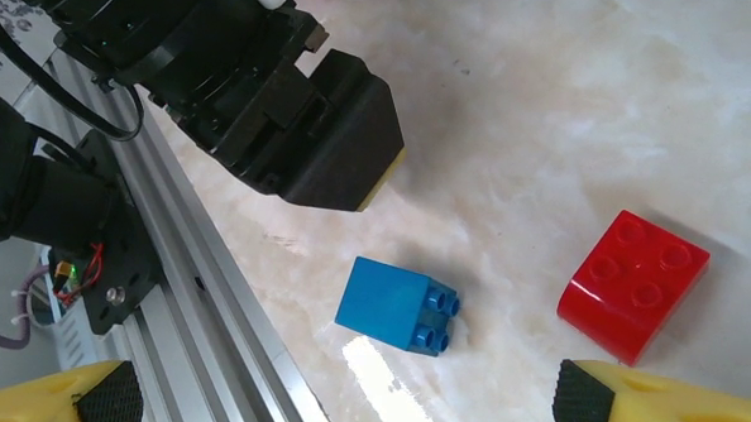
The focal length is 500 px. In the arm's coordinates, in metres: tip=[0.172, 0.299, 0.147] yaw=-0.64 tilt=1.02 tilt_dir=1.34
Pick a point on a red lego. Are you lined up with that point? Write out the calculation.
Red lego: at (634, 282)
Spot straight below the gripper: (532, 411)
Gap right in the image ≈ 0.046 m
Gap up in the image ≈ 0.040 m
Image right, in the arm's axes = (cos(yaw), sin(yaw)) = (cos(-0.64), sin(-0.64)) = (0.802, -0.597)
Image up, in the arm's axes = (-sin(yaw), cos(yaw)) = (0.597, 0.802)
Move = gap right × image right + gap up × image up = 0.046 × (0.802, -0.597) + 0.040 × (0.597, 0.802) = (0.061, 0.005) m
Goal = tip + move = (0.172, 0.299) + (0.061, 0.005) = (0.233, 0.304) m
Length of the move = √(0.061² + 0.005²) = 0.061 m
Lined up (within 0.02 m)? 0.061 ≥ 0.02, so no
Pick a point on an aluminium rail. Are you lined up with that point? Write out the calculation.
Aluminium rail: at (245, 358)
Spot straight below the gripper: (532, 411)
Gap right in the image ≈ -0.158 m
Gap up in the image ≈ 0.033 m
Image right, in the arm's axes = (cos(yaw), sin(yaw)) = (cos(-0.64), sin(-0.64)) = (0.802, -0.597)
Image up, in the arm's axes = (-sin(yaw), cos(yaw)) = (0.597, 0.802)
Move = gap right × image right + gap up × image up = -0.158 × (0.802, -0.597) + 0.033 × (0.597, 0.802) = (-0.107, 0.121) m
Goal = tip + move = (0.172, 0.299) + (-0.107, 0.121) = (0.065, 0.420) m
Length of the move = √((-0.107)² + 0.121²) = 0.162 m
Lined up (within 0.02 m)? 0.162 ≥ 0.02, so no
